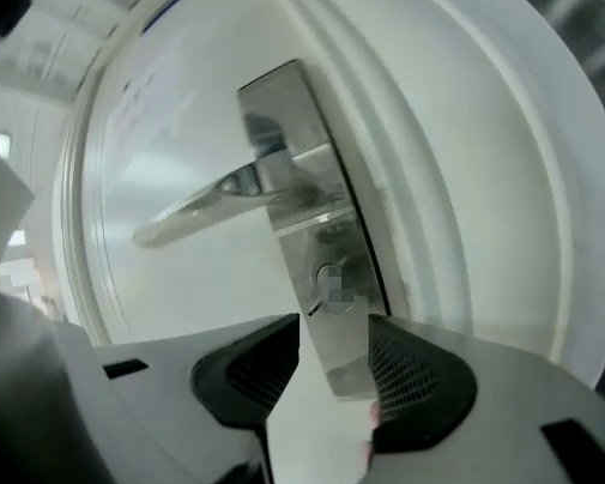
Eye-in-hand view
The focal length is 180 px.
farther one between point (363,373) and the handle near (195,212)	point (363,373)
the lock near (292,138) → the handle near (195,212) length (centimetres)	9.1
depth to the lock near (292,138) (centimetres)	13.1
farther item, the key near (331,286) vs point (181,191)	point (181,191)
